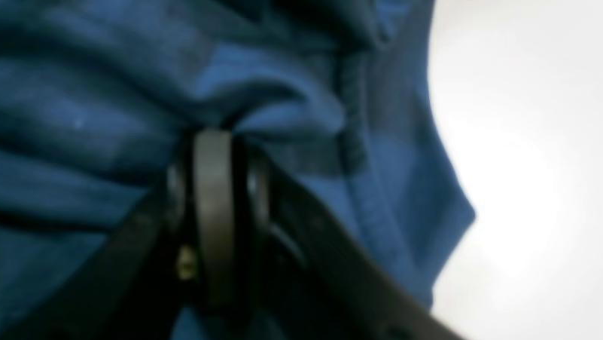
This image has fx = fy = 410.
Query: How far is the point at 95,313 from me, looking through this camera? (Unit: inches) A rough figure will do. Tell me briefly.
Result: Maybe 2 inches.
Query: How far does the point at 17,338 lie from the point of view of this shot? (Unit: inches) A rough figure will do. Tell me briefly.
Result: Estimated at 2 inches.
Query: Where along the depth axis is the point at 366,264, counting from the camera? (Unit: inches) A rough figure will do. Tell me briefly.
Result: Looks like 3 inches.
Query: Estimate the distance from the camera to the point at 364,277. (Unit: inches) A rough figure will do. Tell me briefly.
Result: Estimated at 3 inches.
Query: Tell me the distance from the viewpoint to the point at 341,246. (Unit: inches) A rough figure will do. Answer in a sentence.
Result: That's 3 inches.
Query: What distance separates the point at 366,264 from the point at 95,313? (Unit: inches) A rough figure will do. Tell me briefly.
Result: Best guess: 2 inches.
